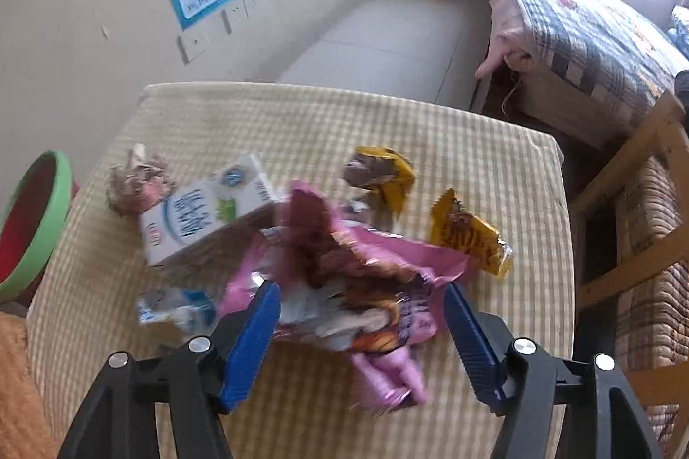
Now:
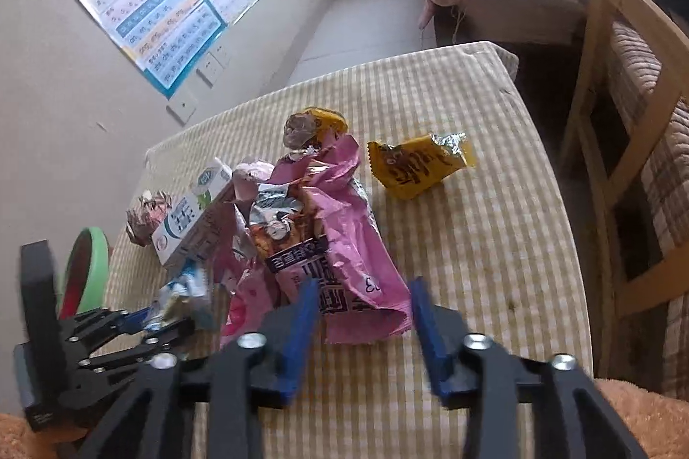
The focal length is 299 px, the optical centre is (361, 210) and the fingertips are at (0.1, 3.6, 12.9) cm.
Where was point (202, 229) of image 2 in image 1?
[211, 242]
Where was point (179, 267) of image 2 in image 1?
[169, 271]
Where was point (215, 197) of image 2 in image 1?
[243, 214]
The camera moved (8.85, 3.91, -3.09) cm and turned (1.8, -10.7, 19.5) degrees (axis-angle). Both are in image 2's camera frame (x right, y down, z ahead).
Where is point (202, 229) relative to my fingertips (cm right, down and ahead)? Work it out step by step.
Same point in image 1: (211, 242)
Lens distortion: too large to triangulate
Estimated depth ≈ 24.3 cm
Right of the camera ≈ -14.4 cm
Down from the camera ≈ 1.7 cm
From the fingertips = (right, down, depth) - fingertips = (-14.4, 1.7, 24.3) - (0.1, 3.6, 12.9) = (-14.5, -1.9, 11.4) cm
Between the fingers? no
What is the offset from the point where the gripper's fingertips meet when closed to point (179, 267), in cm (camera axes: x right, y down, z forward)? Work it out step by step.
Same point in image 1: (169, 271)
Lens distortion: too large to triangulate
Estimated depth ≈ 24.1 cm
Right of the camera ≈ -17.2 cm
Down from the camera ≈ 5.3 cm
From the fingertips = (right, down, depth) - fingertips = (-17.2, 5.3, 24.1) - (0.1, 3.6, 12.9) = (-17.3, 1.7, 11.2) cm
Between the fingers? no
